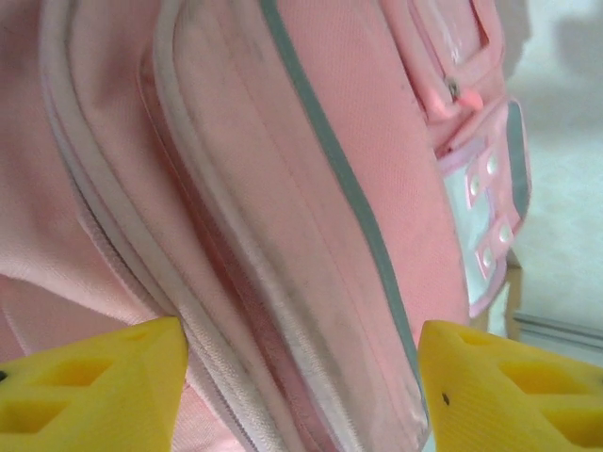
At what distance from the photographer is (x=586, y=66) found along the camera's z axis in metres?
0.392

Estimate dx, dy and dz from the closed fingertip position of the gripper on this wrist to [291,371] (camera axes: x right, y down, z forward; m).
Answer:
(-0.004, 0.017, 0.020)

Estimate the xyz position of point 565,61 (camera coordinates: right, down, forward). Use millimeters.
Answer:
(290, -178, 399)

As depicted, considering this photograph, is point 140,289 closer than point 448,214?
Yes

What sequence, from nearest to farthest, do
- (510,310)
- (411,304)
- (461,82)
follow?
(411,304)
(461,82)
(510,310)

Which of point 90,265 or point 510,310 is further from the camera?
point 510,310

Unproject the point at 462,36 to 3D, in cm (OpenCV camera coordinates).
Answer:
(11.7, -13.6, 26.5)

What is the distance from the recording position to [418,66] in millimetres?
201

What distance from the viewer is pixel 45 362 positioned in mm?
69

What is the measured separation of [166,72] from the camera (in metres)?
0.098

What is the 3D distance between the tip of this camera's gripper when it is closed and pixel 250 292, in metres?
0.023

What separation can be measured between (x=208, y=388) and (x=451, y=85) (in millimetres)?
215

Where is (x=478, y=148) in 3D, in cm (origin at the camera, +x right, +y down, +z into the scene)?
(11.7, -5.0, 24.1)

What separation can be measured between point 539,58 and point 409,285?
37.2 centimetres

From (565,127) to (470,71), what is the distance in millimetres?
294

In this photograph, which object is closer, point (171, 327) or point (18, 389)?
point (18, 389)

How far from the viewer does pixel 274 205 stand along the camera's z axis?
0.372 feet

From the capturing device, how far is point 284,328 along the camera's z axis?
0.110 meters

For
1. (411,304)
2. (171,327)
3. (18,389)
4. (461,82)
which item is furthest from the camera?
(461,82)

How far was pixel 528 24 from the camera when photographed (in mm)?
391

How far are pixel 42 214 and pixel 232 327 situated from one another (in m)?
0.064

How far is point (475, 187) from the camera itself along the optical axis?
0.242 metres

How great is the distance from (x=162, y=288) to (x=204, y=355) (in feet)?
0.070

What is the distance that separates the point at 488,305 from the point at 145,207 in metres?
0.266

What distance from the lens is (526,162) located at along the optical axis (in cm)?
32.7

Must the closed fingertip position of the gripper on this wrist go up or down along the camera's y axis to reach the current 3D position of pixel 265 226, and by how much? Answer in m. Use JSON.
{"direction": "up", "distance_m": 0.029}

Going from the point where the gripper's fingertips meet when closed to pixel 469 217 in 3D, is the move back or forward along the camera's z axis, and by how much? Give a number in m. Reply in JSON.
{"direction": "forward", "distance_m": 0.145}
